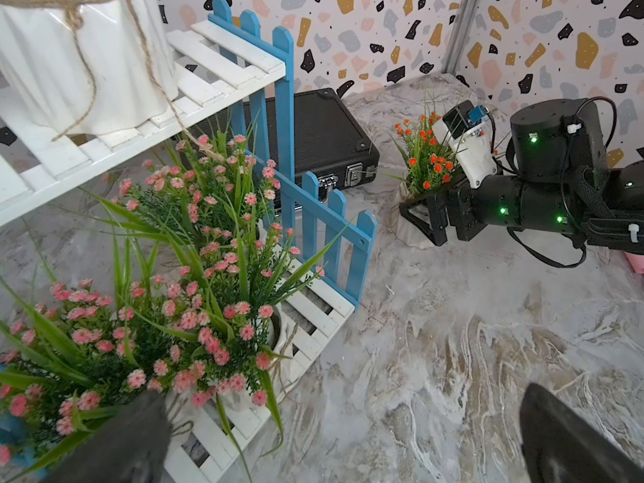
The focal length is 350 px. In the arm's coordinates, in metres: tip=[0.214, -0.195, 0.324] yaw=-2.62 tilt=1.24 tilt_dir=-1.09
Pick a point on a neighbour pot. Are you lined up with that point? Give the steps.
Neighbour pot: at (29, 37)
Where the gripper would land if lowered vertically: below the image
Offset right in the image ≈ -0.155 m
Offset up in the image ≈ 0.142 m
Image right, in the arm's axes = (cos(yaw), sin(yaw)) = (cos(-2.62), sin(-2.62)) = (-0.867, -0.498)
Image up, in the arm's axes = (-sin(yaw), cos(yaw)) = (0.498, -0.867)
Move = offset right × image right + offset up × image up = -0.155 × (-0.867, -0.498) + 0.142 × (0.498, -0.867) = (0.205, -0.046) m
Target = tip + move = (0.214, -0.195) + (0.205, -0.046) = (0.419, -0.241) m
Length of the move = √(0.205² + (-0.046)²) = 0.210 m
Lined up (within 0.02 m)? 0.210 ≥ 0.02, so no
